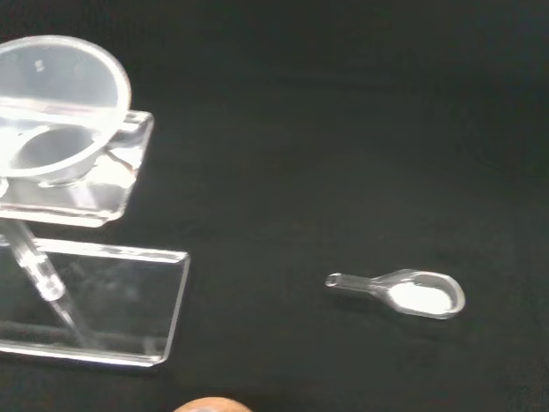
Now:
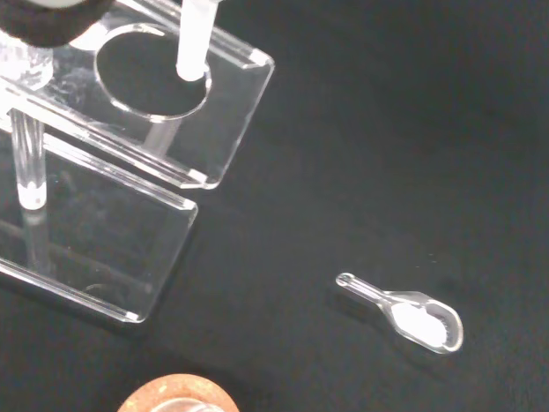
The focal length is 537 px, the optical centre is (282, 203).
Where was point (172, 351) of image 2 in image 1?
[193, 381]
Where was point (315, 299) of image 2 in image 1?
[314, 303]
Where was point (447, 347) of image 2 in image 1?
[451, 311]
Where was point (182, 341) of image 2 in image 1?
[200, 371]
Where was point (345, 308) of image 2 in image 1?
[344, 303]
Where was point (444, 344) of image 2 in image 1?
[448, 309]
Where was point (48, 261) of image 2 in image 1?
[75, 335]
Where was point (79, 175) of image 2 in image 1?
[84, 262]
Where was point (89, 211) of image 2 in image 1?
[100, 286]
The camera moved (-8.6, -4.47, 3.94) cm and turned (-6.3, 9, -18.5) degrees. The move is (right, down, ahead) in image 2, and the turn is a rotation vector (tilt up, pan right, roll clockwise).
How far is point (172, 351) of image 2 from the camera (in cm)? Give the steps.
In image 1: (193, 381)
Lens distortion: small
Without the rotation = (193, 381) rotated by (6.3, -9, 18.5) degrees = (64, 274)
Shift in x = 64 - 172 = -108 px
Pixels from centre = 64 - 282 = -218 px
Depth = (focal length * move right - pixels from centre * move ahead) / shift = (537 * (-8.6) - (-218) * 3.94) / (-108) = (-4618.2 - (-858.92)) / (-108) = -3759.28 / (-108) = 34.8 cm
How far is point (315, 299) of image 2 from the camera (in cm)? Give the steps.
In image 1: (314, 303)
Lens distortion: small
Without the rotation = (314, 303) rotated by (6.3, -9, 18.5) degrees = (207, 236)
Shift in x = 207 - 315 = -108 px
Pixels from centre = 207 - 282 = -75 px
Depth = (focal length * move right - pixels from centre * move ahead) / shift = (537 * (-8.6) - (-75) * 3.94) / (-108) = (-4618.2 - (-295.5)) / (-108) = -4322.7 / (-108) = 40.0 cm
